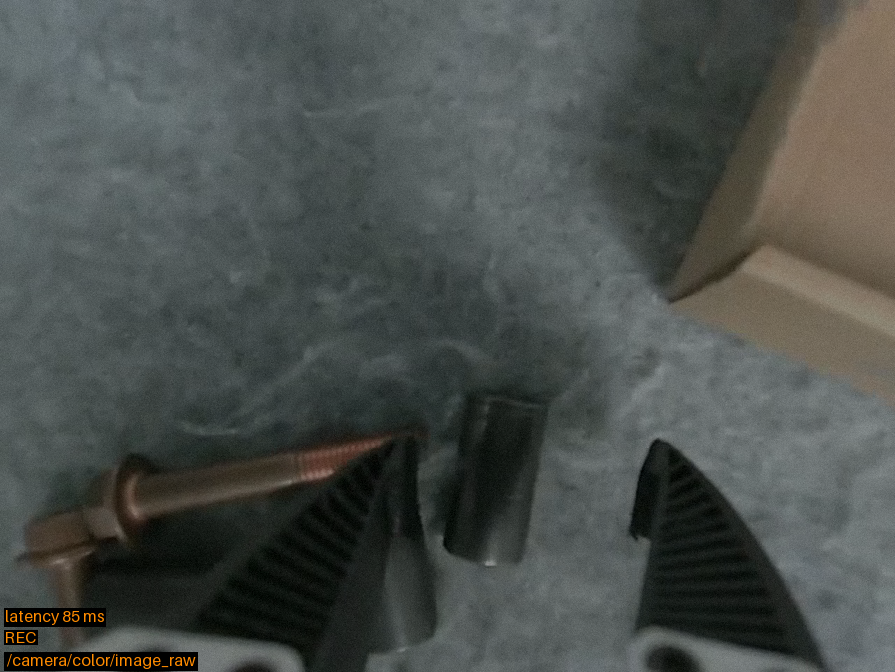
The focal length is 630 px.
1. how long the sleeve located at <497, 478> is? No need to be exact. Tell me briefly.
In real life, the sleeve located at <497, 478> is about 3 centimeters long.
